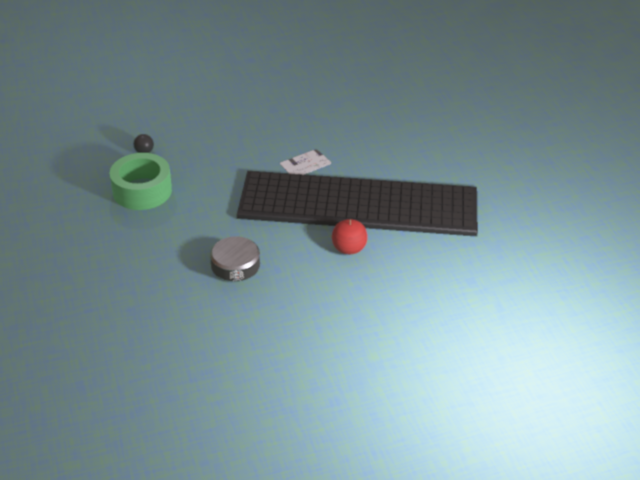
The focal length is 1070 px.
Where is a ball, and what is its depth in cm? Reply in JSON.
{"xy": [143, 143], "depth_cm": 205.8}
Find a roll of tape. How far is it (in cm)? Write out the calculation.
Position in the image: (142, 191)
Opposite edges: (111, 184), (170, 178)
Span in the image = √((170 - 111)² + (184 - 178)²) = 59 px
Real span ≈ 10.6 cm
Distance from the camera = focal length · real span / span in the image = 1070 · 10.6 / 59 = 192.2 cm
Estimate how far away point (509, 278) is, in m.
1.836
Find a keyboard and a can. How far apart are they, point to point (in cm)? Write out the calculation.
Keyboard: pixel (359, 203), depth ≈ 195.5 cm
Can: pixel (235, 259), depth ≈ 181.2 cm
Difference across the image ≈ 23.7 cm
Depth difference = 195.5 - 181.2 = 14.3 cm
Distance = √(difference across the image² + depth difference²) = √(23.7² + 14.3²) = 27.7 cm
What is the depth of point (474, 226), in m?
1.916
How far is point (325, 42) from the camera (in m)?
2.402
